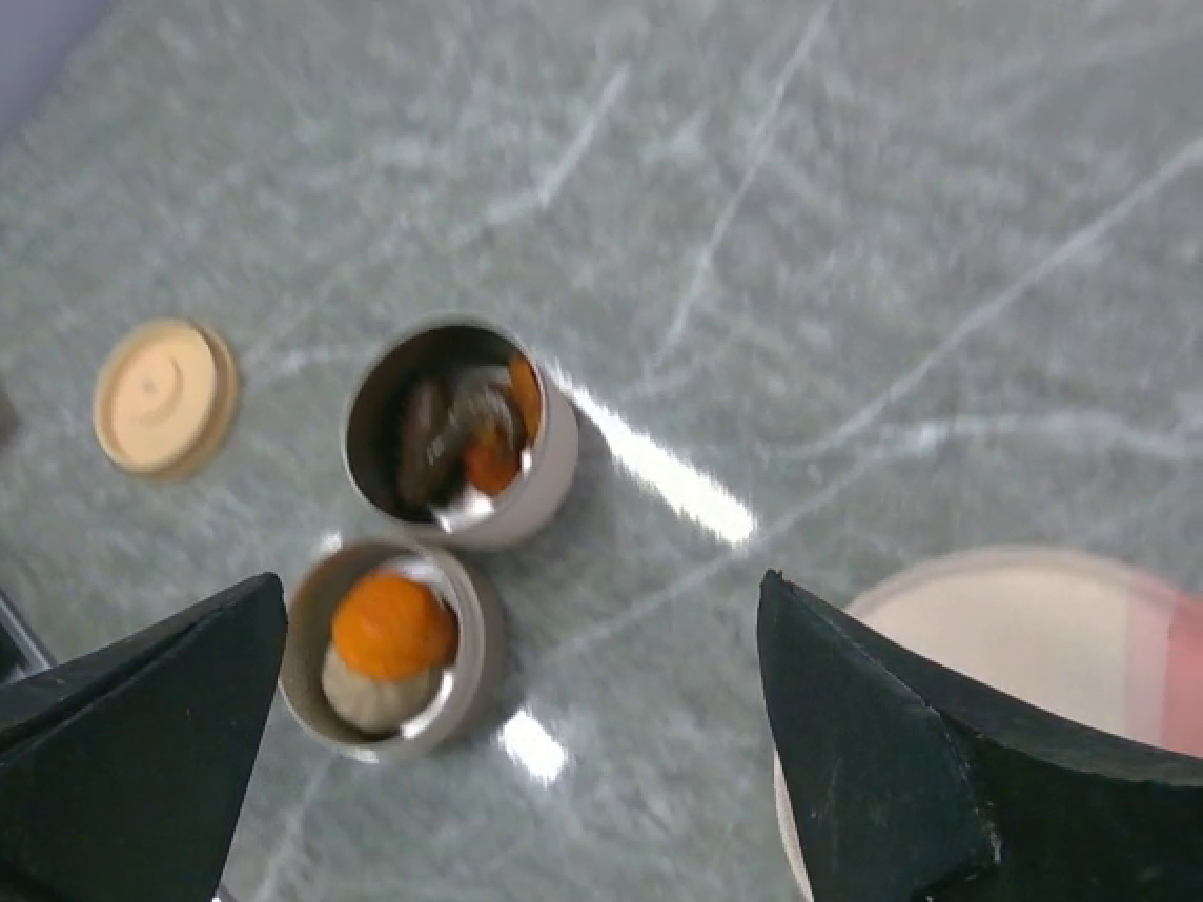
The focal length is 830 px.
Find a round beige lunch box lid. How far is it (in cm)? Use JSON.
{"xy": [1111, 636], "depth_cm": 35.2}
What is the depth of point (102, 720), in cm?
9.1
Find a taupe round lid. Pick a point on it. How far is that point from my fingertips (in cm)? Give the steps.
Where the fingertips would meet: at (516, 596), depth ≈ 14.9 cm
Taupe round lid: at (167, 392), depth ≈ 55.8 cm
Forward = object depth − fingertip depth = 55.8 − 14.9 = 40.9 cm
Right of the fingertips ≈ -25.1 cm
Down from the fingertips ≈ -8.7 cm
Total distance = √(forward² + right² + down²) = √(40.9² + (-25.1)² + (-8.7)²) = 48.8 cm
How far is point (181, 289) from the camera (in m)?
0.592
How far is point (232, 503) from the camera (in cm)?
53.6
